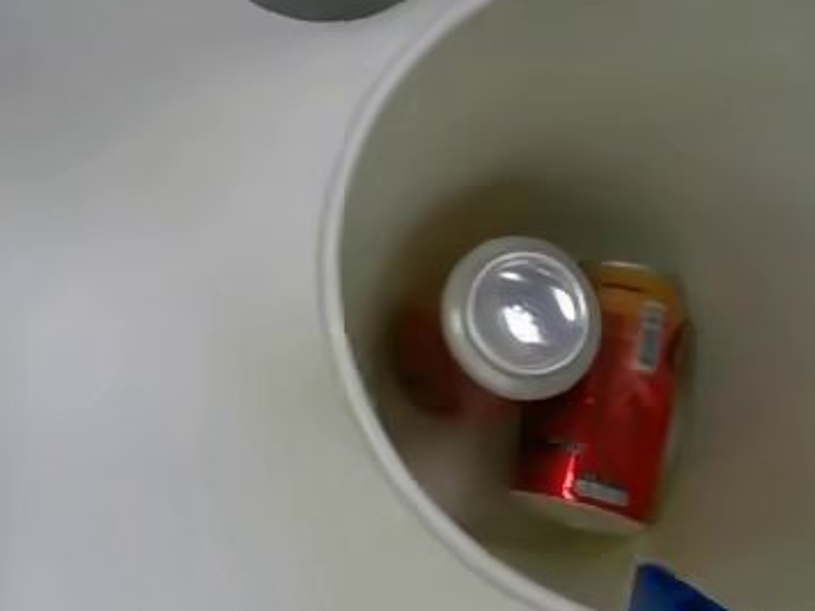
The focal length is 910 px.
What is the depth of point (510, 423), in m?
0.450
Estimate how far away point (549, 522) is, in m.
0.415
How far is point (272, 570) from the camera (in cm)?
46.2
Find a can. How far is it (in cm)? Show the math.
Pixel: (604, 453)
Edge pixels: (576, 526), (628, 264)
Size in pixels = √((628 − 576)² + (526 − 264)²) = 267 px
Actual size ≈ 12.1 cm
Distance from the camera = focal length × actual size / size in pixels = 910 × 12.1 / 267 = 41.2 cm
